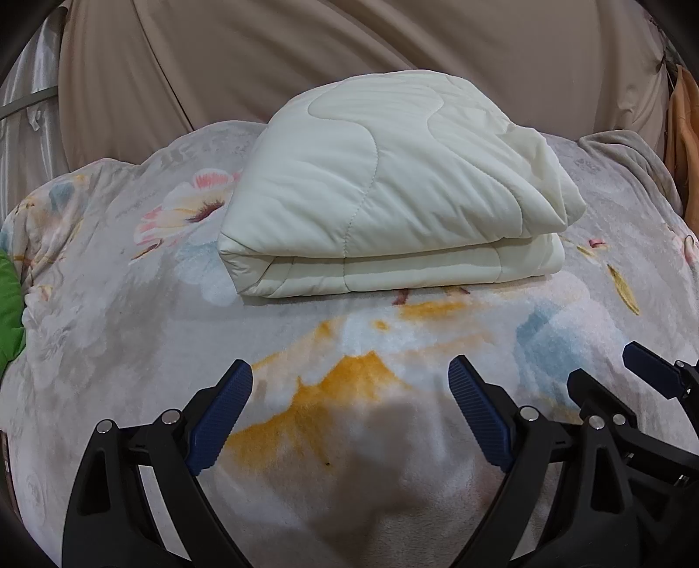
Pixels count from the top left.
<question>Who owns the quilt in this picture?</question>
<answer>I can't tell from the photo.</answer>
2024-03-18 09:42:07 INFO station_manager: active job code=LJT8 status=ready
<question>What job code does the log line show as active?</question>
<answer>LJT8</answer>
<question>What's the distance to the point at (x=569, y=198) from the camera position?</question>
<answer>About 128 mm.</answer>
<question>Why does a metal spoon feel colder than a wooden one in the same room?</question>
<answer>Metal conducts heat away from your hand faster than wood does, so it feels colder even at the same temperature.</answer>
<question>the depth at the folded cream quilt located at (x=393, y=197)?</question>
<answer>About 149 mm.</answer>
<question>What's the z-distance of the floral blanket located at (x=131, y=332) from the camera?</question>
<answer>About 173 mm.</answer>
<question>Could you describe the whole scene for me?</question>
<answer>A puffy, pale quilt lies folded on a grey blanket printed with flowers and splashes of yellow and blue. Beige fabric hangs behind it, and a bit of bright green shows at the left edge. Dark gripper parts with blue pads reach in from the bottom and right.</answer>
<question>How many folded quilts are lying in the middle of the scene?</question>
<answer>Just one.</answer>
